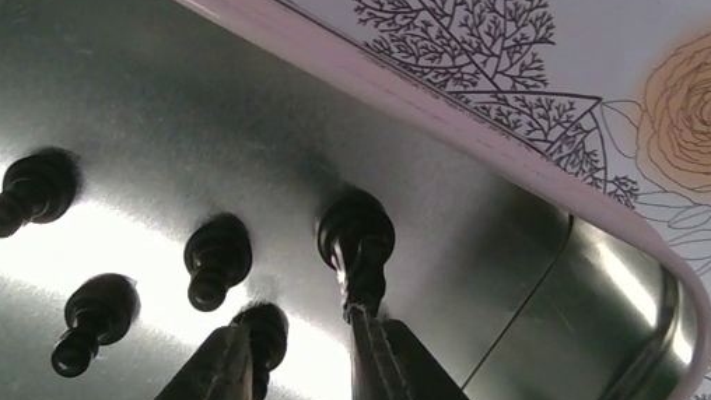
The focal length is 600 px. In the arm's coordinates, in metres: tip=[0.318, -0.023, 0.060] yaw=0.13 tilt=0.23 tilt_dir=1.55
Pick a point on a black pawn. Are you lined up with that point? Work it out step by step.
Black pawn: pixel (34, 200)
Spot straight below the gripper: (309, 244)
Gap right in the picture ≈ -0.058 m
Gap up in the picture ≈ 0.016 m
Picture right, in the arm's axes = (cos(yaw), sin(yaw)) = (cos(0.13), sin(0.13)) = (0.992, 0.130)
Picture up, in the arm's axes = (-sin(yaw), cos(yaw)) = (-0.130, 0.992)
Move = gap right × picture right + gap up × picture up = -0.058 × (0.992, 0.130) + 0.016 × (-0.130, 0.992) = (-0.060, 0.008) m
Target = tip + move = (0.318, -0.023) + (-0.060, 0.008) = (0.258, -0.015) m
Length of the move = √((-0.060)² + 0.008²) = 0.061 m
Lined up (within 0.02 m)? 0.061 ≥ 0.02, so no
